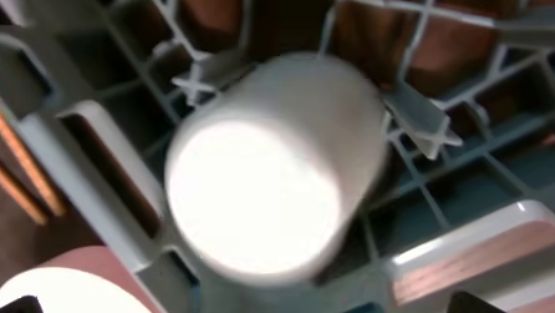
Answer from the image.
Q: The point at (x=280, y=293) vs the point at (x=25, y=273), which is nearer the lens? Reply in plain English.
A: Pretty sure it's the point at (x=280, y=293).
Q: The point at (x=370, y=263) vs the point at (x=531, y=274), which is nearer the lens? Reply in plain English.
A: Pretty sure it's the point at (x=531, y=274).
Q: The point at (x=98, y=44) vs the point at (x=494, y=296), which is nearer the lens? Reply in plain English.
A: Pretty sure it's the point at (x=494, y=296).
Q: Please report the distance between the lens and the point at (x=454, y=120). (Unit: cm) Reply in plain English.
A: 20.3cm or so.
Q: Measure how far the point at (x=454, y=120) and the point at (x=370, y=263) are from each other. (Unit: cm) Reply in plain English.
A: I get 8.3cm.
